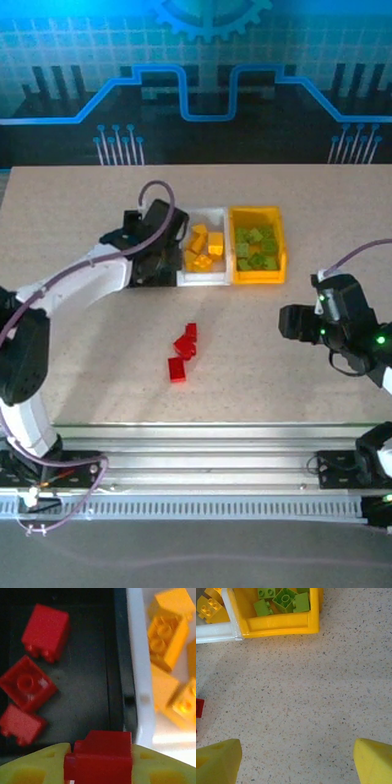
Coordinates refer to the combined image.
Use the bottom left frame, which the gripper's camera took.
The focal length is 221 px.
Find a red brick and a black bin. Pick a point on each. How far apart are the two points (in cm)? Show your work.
Red brick: pixel (98, 766), depth: about 7.1 cm
Black bin: pixel (121, 625), depth: about 15.2 cm
Difference in the image plane: about 6.7 cm
Depth difference = 15.2 - 7.1 = 8.1 cm
Total distance = sqrt(difference in the image plane^2 + depth difference^2) = sqrt(6.7^2 + 8.1^2) = 10.5 cm
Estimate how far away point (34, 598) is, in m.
0.221
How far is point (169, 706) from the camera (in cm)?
18.1
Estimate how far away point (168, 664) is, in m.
0.192
